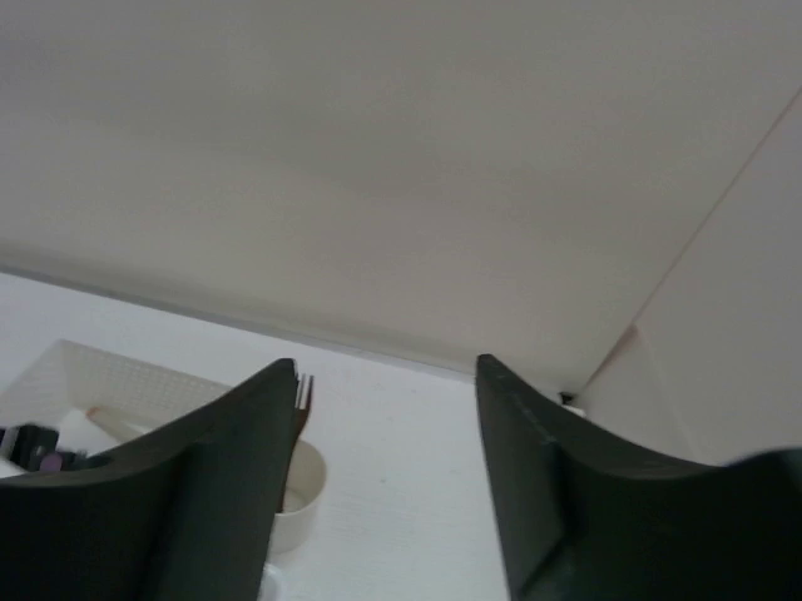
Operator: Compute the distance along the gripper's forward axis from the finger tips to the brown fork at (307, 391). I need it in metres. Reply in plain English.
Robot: Ignoring sideways offset, the brown fork at (307, 391) is ahead of the fingertips along the gripper's pointing direction by 0.159 m.
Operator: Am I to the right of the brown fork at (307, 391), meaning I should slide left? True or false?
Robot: True
